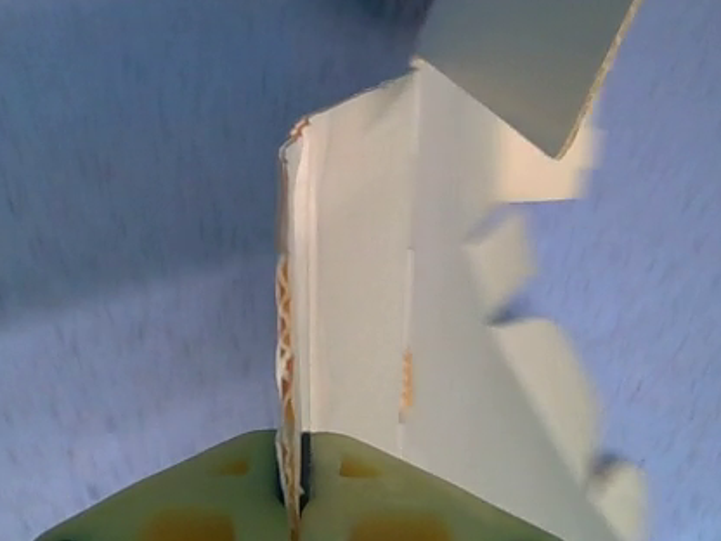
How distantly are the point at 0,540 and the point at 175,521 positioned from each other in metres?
0.23

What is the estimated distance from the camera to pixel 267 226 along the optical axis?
331mm

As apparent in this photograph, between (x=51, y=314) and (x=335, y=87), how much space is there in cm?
19.5

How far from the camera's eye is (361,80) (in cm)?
38.2

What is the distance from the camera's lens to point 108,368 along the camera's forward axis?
0.28 m

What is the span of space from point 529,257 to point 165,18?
238 mm

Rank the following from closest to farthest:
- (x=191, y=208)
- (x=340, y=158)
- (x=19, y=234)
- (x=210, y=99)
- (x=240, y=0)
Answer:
(x=340, y=158)
(x=19, y=234)
(x=191, y=208)
(x=210, y=99)
(x=240, y=0)

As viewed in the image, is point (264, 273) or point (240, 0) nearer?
point (264, 273)

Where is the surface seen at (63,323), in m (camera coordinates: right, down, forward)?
(-0.127, 0.023, 0.278)

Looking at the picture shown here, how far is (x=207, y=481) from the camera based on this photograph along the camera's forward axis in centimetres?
7.5

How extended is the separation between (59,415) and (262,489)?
0.740 ft

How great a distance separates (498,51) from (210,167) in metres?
0.24

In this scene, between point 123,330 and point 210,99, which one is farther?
point 210,99

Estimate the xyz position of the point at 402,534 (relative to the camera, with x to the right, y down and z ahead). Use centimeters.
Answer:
(0.4, 2.7, 7.2)

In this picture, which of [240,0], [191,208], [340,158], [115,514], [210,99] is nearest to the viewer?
[115,514]

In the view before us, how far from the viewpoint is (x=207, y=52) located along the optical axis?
348 mm

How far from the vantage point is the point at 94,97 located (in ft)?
1.03

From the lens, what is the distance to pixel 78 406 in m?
0.27

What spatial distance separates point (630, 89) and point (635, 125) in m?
0.03

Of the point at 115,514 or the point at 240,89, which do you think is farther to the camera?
the point at 240,89

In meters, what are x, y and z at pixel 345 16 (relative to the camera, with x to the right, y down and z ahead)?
(-0.009, -0.151, 0.393)

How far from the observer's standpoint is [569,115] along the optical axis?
0.10 m

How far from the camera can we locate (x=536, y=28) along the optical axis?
10.2 centimetres
